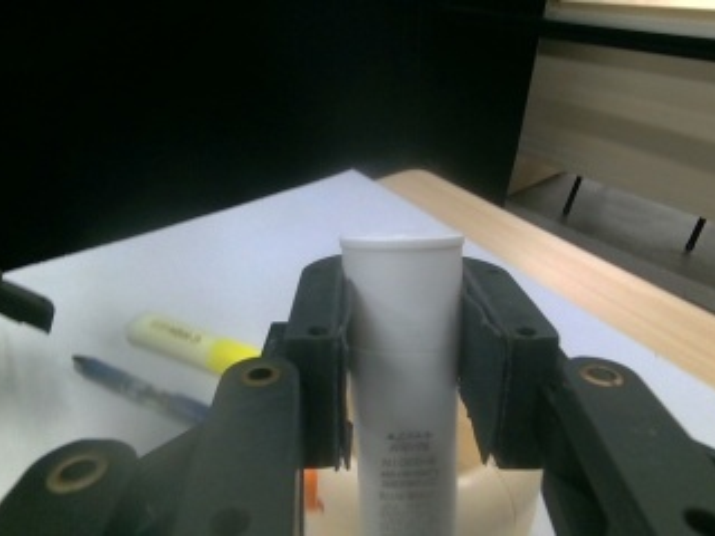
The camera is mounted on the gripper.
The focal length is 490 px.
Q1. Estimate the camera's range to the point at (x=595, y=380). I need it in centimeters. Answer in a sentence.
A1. The distance from the camera to the point at (x=595, y=380) is 6.8 cm.

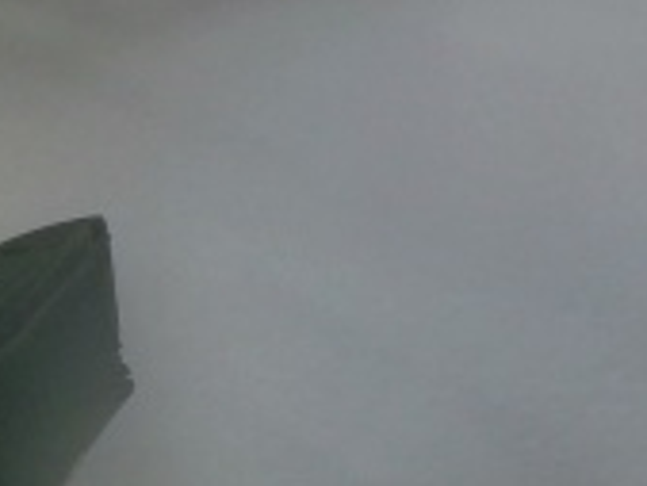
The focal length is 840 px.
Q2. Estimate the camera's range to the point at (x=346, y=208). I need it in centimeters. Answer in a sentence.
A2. The distance from the camera to the point at (x=346, y=208) is 17.7 cm.

